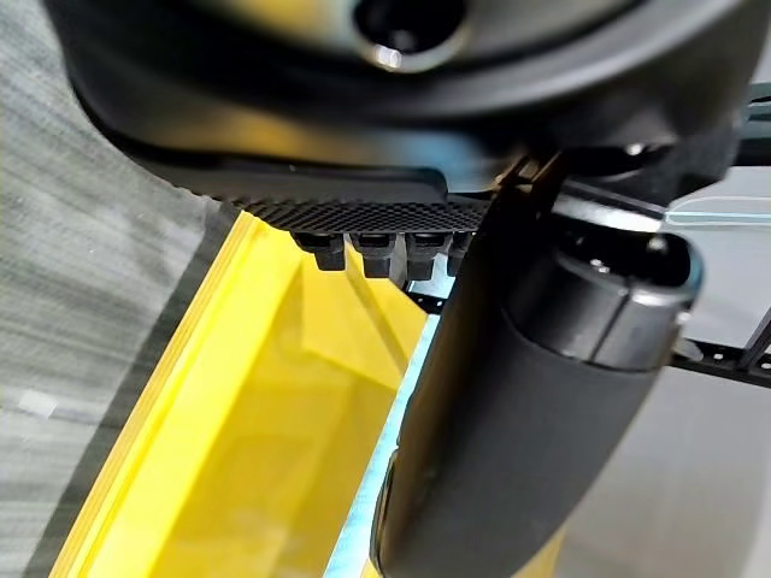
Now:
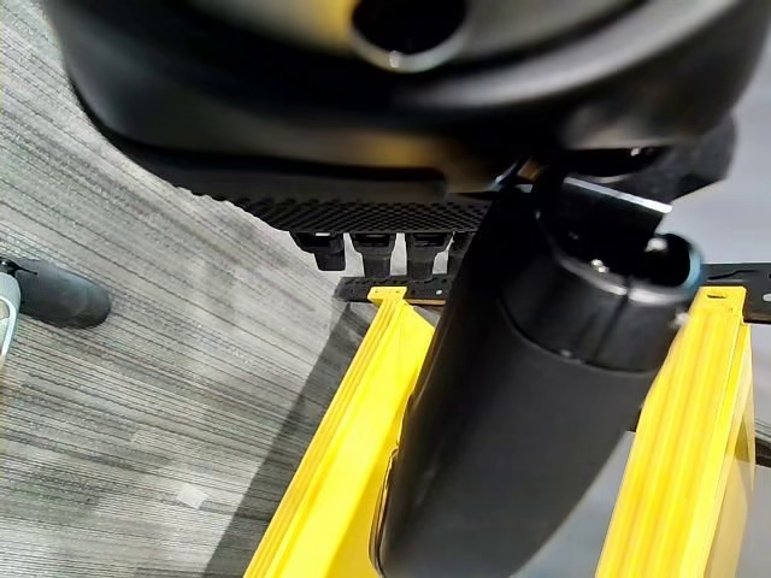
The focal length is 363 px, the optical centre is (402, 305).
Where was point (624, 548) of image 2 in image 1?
hidden
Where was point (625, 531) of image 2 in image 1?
hidden
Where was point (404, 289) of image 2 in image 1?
hidden
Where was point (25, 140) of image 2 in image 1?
out of view
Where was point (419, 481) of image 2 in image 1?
on the gripper
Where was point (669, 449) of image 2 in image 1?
hidden
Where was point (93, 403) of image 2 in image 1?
out of view
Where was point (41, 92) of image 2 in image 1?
out of view
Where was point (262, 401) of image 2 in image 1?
[120, 301]
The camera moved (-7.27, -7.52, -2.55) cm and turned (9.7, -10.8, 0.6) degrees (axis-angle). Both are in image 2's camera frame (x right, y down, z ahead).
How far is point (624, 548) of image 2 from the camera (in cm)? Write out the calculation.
Same point in image 1: hidden, so can't triangulate
Depth ≈ 28.1 cm
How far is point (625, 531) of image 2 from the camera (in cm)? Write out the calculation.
Same point in image 1: hidden, so can't triangulate
Depth ≈ 28.6 cm
